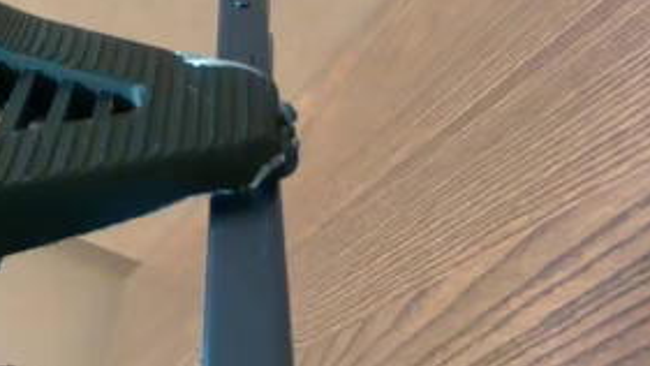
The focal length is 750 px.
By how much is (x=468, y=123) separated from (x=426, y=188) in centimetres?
4.2

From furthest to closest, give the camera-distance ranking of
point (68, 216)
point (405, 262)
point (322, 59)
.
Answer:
point (322, 59) → point (405, 262) → point (68, 216)

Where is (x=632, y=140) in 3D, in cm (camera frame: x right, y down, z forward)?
(11.9, -1.7, 30.7)

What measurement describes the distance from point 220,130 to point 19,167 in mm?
22

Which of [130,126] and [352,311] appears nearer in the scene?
[130,126]

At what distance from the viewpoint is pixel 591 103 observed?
13.24 inches

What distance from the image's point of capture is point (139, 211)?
73 mm

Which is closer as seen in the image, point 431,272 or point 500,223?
point 500,223

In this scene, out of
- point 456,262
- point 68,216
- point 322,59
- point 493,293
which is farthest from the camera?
point 322,59

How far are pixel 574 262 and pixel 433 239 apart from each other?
0.336 feet

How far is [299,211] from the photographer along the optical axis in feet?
1.89

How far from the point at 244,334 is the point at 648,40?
0.957 feet

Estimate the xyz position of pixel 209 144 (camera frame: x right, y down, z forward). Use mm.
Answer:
(-12, -4, 76)

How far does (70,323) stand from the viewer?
0.99m

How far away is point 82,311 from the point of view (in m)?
1.01

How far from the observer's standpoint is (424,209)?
42.1 centimetres

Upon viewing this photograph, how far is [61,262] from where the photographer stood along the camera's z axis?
1022mm

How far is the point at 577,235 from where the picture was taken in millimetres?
315

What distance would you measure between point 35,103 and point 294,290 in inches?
18.02

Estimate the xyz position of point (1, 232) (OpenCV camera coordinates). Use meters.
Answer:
(-0.030, 0.005, 0.066)

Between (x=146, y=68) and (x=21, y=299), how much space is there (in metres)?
0.97

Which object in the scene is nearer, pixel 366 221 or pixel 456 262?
pixel 456 262

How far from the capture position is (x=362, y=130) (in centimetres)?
52.8
